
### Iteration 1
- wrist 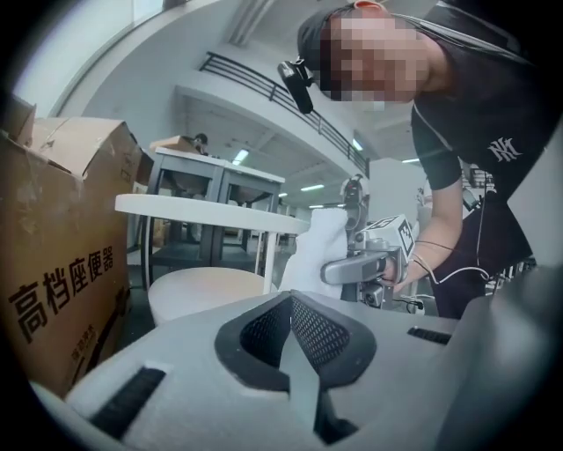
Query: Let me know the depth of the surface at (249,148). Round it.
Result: about 335 centimeters
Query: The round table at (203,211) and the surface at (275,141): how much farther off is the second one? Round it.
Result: about 297 centimeters
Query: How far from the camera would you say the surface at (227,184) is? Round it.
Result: about 72 centimeters

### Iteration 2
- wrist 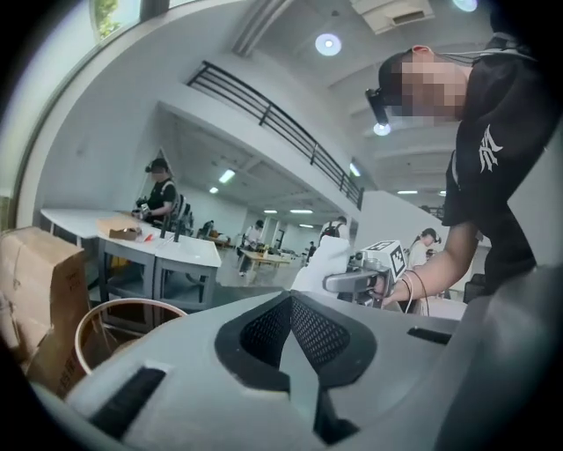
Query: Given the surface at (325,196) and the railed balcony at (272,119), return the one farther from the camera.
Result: the surface at (325,196)
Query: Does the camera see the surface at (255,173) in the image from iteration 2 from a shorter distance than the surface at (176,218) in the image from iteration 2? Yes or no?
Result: no
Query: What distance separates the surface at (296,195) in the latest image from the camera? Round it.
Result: about 442 centimeters
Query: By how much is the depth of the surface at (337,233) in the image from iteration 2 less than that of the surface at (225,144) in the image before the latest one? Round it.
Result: 123 centimeters
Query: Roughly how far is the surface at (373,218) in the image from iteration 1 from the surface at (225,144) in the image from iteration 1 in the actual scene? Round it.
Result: about 556 centimeters
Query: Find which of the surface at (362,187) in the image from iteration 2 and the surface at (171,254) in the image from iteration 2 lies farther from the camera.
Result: the surface at (362,187) in the image from iteration 2
